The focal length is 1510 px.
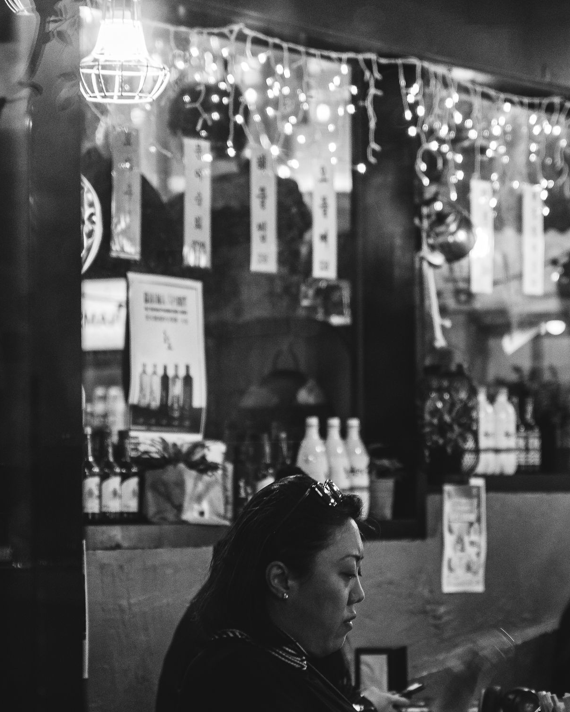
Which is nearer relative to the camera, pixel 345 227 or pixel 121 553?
pixel 121 553

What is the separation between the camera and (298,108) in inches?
242

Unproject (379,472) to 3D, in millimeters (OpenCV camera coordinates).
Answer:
(377, 466, 6023)

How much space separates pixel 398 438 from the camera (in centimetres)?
625

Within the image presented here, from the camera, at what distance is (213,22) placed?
5.84 meters

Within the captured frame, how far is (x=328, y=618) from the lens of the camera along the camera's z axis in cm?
295

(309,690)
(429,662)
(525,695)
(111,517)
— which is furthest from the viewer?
(429,662)

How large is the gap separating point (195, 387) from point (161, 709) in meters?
1.30

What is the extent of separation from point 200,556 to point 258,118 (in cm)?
178

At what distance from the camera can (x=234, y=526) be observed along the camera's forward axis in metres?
3.01

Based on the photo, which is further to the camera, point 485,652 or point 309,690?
point 485,652

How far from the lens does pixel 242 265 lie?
20.1 feet

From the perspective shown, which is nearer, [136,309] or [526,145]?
[136,309]

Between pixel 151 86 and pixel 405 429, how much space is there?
2.15 metres

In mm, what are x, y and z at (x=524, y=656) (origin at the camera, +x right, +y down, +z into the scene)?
(1067, 1340, 6655)

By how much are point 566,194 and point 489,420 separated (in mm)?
1510

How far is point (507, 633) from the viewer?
6.59 m

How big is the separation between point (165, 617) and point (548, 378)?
8.98ft

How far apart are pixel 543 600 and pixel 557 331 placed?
1411mm

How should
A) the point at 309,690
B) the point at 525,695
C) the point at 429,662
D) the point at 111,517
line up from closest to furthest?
1. the point at 309,690
2. the point at 525,695
3. the point at 111,517
4. the point at 429,662

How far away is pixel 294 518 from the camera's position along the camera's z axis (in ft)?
9.77

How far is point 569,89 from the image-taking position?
23.0ft

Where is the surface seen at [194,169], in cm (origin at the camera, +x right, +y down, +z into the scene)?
(-34, -71, 580)
